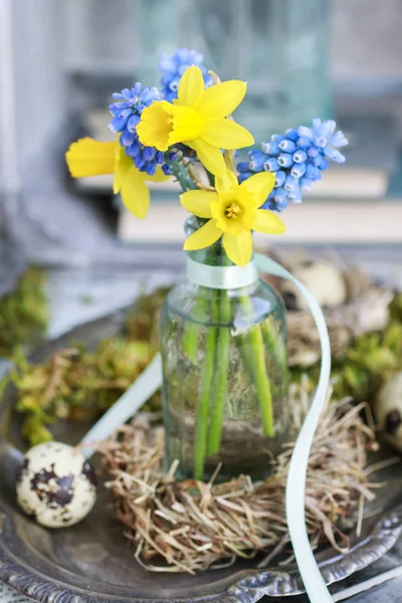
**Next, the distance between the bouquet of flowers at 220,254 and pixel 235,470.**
3.4 inches

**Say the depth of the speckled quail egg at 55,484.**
18.8 inches

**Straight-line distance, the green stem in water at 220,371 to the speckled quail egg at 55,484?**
3.0 inches

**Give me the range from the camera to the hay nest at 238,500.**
18.8 inches

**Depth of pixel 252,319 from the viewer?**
18.5 inches

